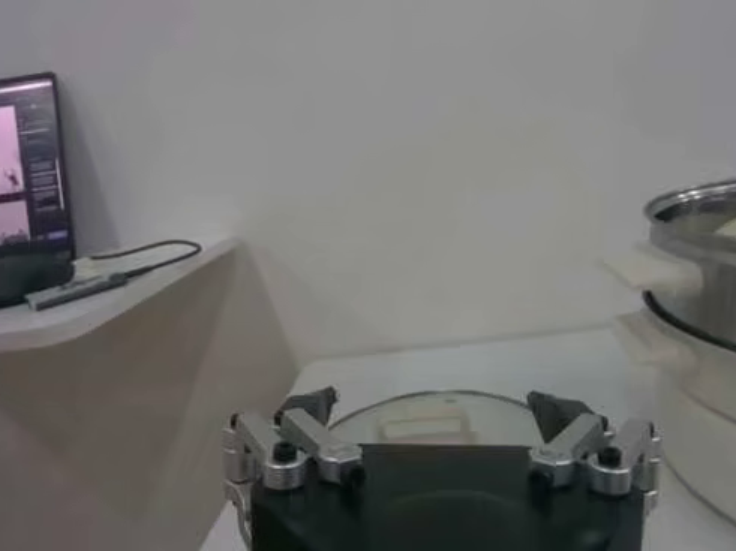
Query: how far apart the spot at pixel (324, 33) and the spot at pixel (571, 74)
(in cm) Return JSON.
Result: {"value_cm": 32.7}
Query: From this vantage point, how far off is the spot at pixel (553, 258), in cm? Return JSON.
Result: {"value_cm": 66.4}
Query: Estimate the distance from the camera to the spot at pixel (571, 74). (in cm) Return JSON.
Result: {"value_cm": 60.7}
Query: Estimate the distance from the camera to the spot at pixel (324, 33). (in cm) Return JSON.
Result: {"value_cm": 65.8}
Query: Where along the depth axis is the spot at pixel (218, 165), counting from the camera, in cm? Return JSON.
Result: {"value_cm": 72.9}
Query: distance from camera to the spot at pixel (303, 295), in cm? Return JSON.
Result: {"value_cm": 74.8}
